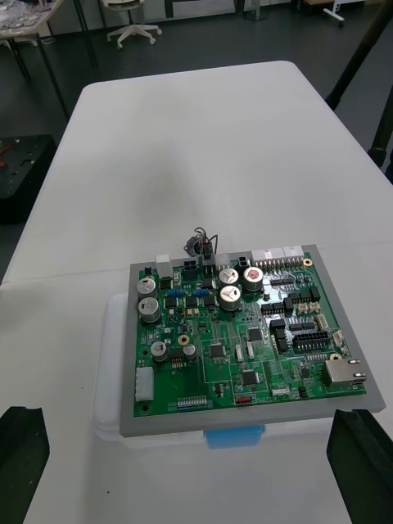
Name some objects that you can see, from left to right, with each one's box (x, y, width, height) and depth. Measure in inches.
white plastic box: [92, 294, 240, 155], 11.2 in
white office chair: [102, 0, 60, 49], 145.5 in
gray plastic tray: [120, 245, 266, 192], 9.1 in
green circuit board: [134, 253, 232, 164], 10.3 in

